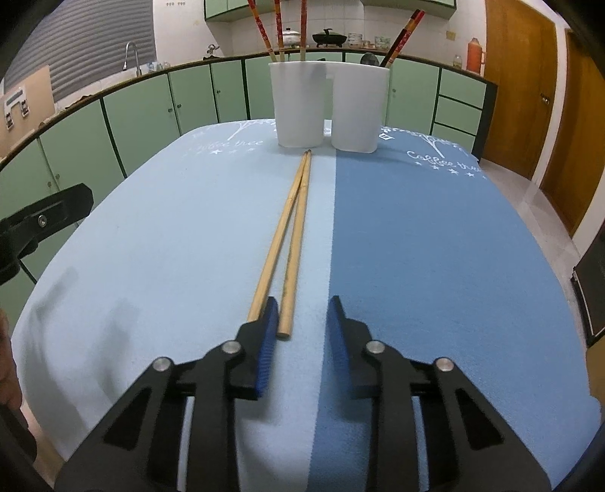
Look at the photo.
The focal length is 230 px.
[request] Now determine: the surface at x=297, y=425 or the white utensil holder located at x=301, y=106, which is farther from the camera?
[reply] the white utensil holder located at x=301, y=106
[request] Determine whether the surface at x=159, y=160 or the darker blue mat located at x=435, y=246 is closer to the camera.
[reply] the darker blue mat located at x=435, y=246
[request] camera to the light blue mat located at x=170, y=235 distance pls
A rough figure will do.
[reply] 7 in
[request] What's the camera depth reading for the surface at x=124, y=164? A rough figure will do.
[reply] 41 in
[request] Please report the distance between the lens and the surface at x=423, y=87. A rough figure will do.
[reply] 48 in
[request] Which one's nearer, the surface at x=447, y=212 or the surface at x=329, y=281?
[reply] the surface at x=329, y=281
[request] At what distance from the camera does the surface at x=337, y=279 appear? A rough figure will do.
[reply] 6 in
